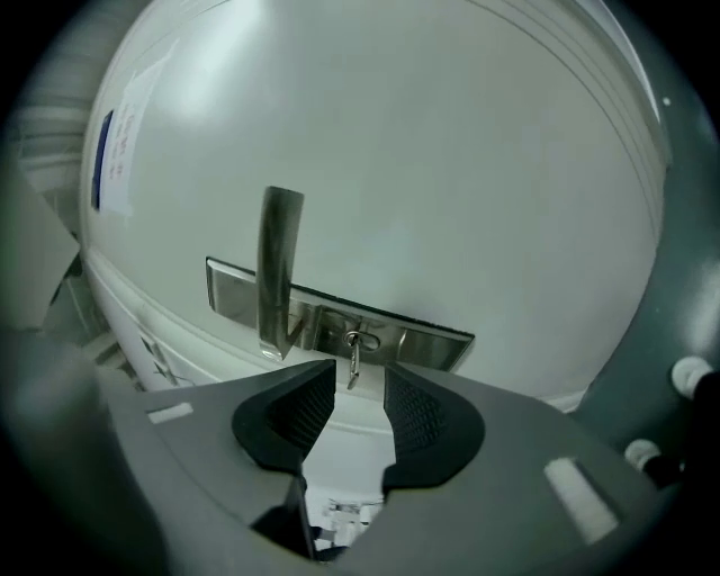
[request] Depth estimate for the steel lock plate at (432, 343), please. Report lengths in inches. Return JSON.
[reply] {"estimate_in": 6.7}
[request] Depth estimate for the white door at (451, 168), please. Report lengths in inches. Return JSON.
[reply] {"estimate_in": 4.5}
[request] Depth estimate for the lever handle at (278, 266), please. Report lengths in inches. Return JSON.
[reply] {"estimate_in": 3.7}
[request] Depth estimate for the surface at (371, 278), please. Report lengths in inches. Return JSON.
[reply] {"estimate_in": 6.1}
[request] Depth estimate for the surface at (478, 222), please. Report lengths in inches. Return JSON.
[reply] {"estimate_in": 5.0}
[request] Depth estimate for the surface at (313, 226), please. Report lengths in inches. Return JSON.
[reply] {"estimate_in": 5.6}
